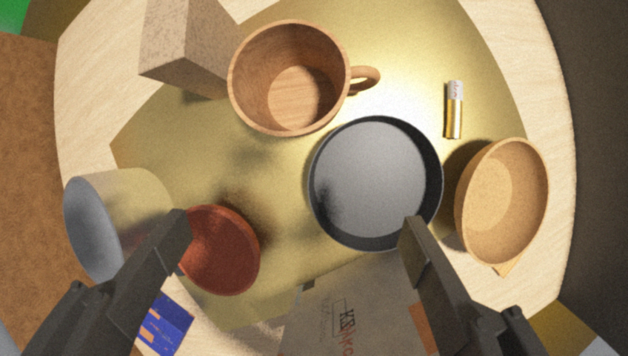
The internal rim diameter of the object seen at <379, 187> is 0.132 meters.
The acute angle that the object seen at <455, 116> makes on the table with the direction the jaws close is 87 degrees.
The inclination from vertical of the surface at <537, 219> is 8 degrees.
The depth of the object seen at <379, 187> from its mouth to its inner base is 0.031 meters.
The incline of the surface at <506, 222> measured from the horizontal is 53 degrees.
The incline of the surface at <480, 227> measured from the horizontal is 2 degrees.
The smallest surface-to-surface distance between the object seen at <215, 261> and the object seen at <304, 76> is 0.088 meters.
